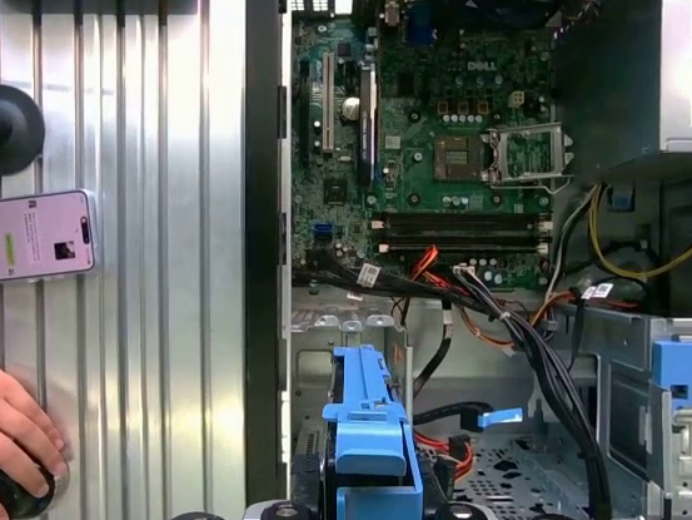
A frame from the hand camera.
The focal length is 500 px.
> Which one is less deep in the scene, the point at <353, 221> or the point at <667, 143>?
a. the point at <353, 221>
b. the point at <667, 143>
b
> Judging by depth only, is the point at <376, 516> nearer to the viewer than the point at <628, 261>?
a. No
b. Yes
b
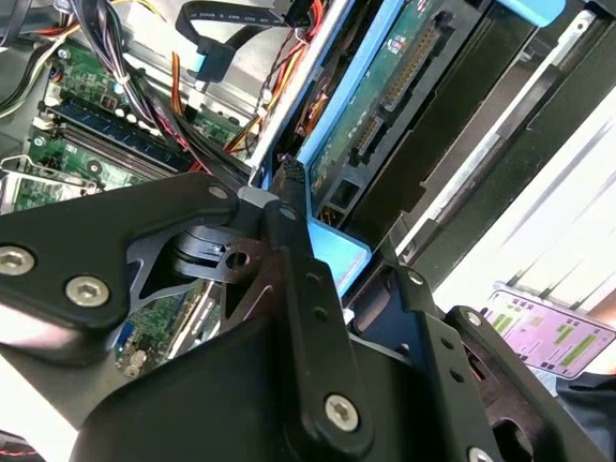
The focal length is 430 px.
> Which one is less deep in the scene, the point at <36, 74> or the point at <606, 142>?
a. the point at <606, 142>
b. the point at <36, 74>
b
> Judging by depth only, is the point at <184, 159> nearer to the viewer than the point at <66, 359>?
a. Yes
b. No
b
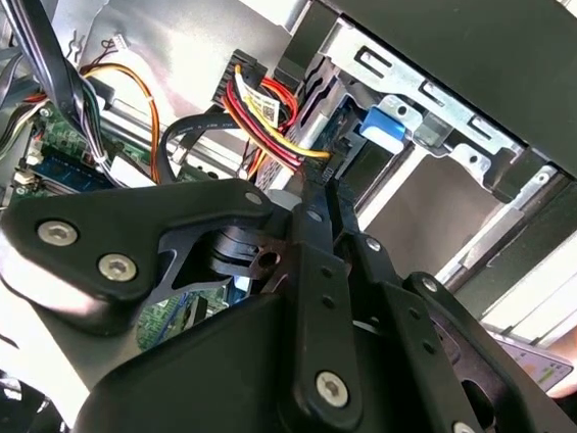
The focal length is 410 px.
> Which one is less deep in the scene, the point at <130, 274> or the point at <448, 230>?
a. the point at <448, 230>
b. the point at <130, 274>
b
> Judging by depth only, is the point at <329, 103> nearer to the viewer than the point at <226, 336>?
a. Yes
b. No
b
